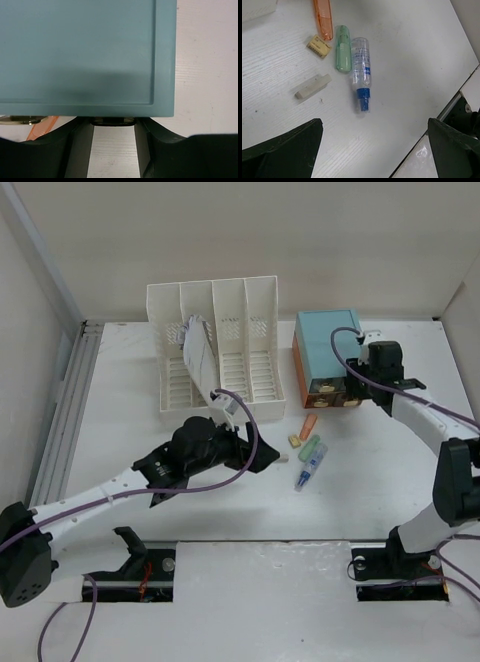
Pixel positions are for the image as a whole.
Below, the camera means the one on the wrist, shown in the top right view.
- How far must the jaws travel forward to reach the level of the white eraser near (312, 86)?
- Approximately 10.9 centimetres.
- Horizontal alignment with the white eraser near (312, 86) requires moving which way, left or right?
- Left.
